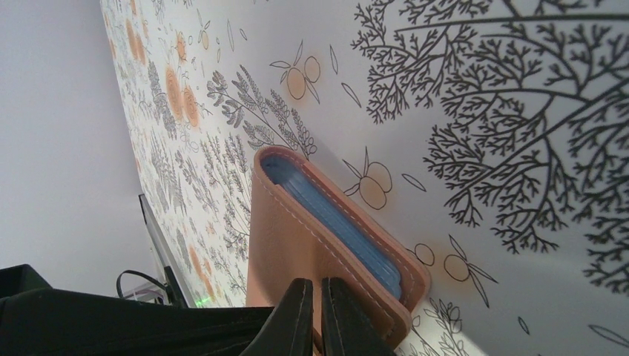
The gripper-frame move from the fingertips to the card holder located at (317, 240) is 2 millimeters to the left, 15 millimeters up and 6 millimeters forward.
The side offset from the fingertips to the blue credit card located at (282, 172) works out to 15 millimeters to the left.
For the fingers to point right at the blue credit card, the wrist-cam view says move up.
